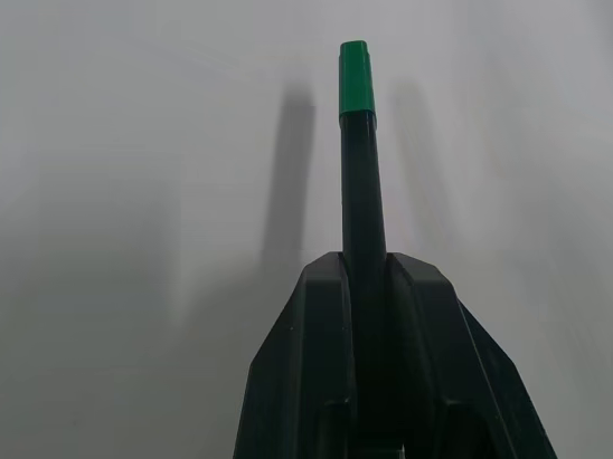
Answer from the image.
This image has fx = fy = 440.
distance from camera to the cap seen at column 355, row 77 (inches): 4.7
camera range to the marker seen at column 359, row 175 (inches): 3.9
camera-to-point at column 417, row 126 distance (inches): 6.1
camera-to-point at column 300, row 161 distance (inches): 5.8
